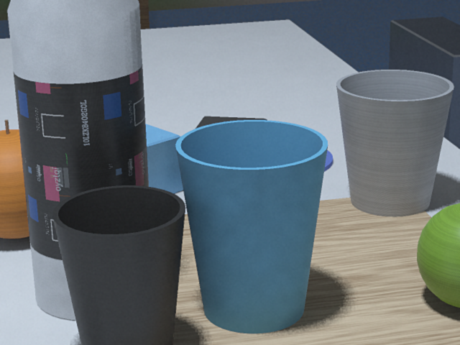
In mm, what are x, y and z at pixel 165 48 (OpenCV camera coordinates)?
(-81, -156, 1278)

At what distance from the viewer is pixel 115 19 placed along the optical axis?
56.7cm

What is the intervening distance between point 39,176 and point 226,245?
4.67 inches

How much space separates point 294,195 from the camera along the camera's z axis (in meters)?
0.57

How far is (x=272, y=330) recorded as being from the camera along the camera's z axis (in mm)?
604

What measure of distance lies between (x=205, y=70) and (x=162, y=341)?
645 millimetres

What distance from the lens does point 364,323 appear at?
61.1 centimetres

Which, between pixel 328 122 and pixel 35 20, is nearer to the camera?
pixel 35 20

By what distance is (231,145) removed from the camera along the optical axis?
0.63m

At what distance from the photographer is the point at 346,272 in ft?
2.22

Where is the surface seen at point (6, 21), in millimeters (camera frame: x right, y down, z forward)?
(-1096, -737, 4974)

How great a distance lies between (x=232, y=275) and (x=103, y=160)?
0.10 m

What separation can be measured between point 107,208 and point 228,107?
46.4 cm

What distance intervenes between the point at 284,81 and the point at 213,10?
13.378 feet

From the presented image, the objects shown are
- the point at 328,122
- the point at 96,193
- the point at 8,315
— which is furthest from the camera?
the point at 328,122

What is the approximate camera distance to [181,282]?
2.192ft

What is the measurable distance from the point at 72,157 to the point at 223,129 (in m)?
0.10

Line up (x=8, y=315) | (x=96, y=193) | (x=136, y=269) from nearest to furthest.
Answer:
(x=136, y=269) → (x=96, y=193) → (x=8, y=315)

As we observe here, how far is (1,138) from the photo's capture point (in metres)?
0.72

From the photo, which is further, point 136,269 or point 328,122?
point 328,122

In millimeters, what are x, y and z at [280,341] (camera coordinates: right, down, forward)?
(30, 99, 594)

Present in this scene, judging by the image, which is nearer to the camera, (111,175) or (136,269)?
(136,269)

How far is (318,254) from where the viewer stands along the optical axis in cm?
70.3
